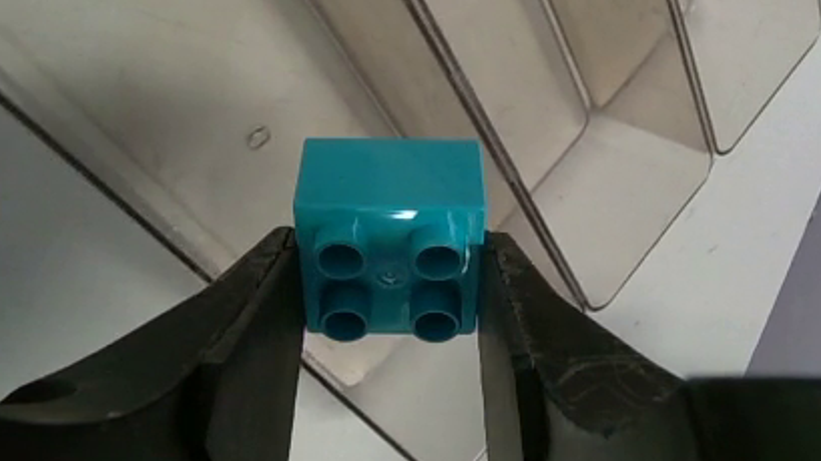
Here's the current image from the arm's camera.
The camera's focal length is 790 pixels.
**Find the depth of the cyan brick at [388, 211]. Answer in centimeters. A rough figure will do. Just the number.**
13

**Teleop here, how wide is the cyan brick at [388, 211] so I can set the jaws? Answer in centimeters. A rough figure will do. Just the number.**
3

